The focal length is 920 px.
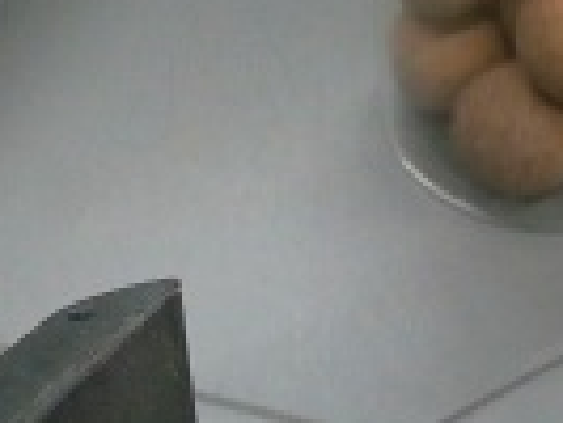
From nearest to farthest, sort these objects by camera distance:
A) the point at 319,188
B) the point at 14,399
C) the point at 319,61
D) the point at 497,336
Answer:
1. the point at 14,399
2. the point at 497,336
3. the point at 319,188
4. the point at 319,61

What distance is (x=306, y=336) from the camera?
14.8cm

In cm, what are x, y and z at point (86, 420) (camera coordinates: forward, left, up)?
(7.6, 1.5, -1.7)

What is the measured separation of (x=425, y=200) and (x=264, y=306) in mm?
34

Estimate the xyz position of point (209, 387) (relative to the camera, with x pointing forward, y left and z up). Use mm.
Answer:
(145, 10, -27)

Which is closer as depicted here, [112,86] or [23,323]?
[23,323]

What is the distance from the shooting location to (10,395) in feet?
0.241

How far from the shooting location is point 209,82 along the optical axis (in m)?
0.190

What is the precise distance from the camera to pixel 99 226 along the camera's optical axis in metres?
0.170

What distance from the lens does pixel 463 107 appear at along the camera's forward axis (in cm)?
14.2

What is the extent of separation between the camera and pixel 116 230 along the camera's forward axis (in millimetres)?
169

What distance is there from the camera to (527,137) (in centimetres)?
13.9

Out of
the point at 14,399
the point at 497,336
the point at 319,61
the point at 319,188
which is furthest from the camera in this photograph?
the point at 319,61

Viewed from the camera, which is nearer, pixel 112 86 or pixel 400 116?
pixel 400 116

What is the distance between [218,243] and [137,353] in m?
0.080

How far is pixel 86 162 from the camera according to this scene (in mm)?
180

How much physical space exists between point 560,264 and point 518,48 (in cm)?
3.9

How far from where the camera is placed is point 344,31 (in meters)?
0.194

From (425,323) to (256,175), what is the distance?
1.76 inches

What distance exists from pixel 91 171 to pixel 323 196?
1.70 inches

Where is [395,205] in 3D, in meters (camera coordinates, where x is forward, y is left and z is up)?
(0.162, -0.020, 0.001)

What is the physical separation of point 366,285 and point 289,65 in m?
0.057

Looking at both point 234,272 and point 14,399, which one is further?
point 234,272
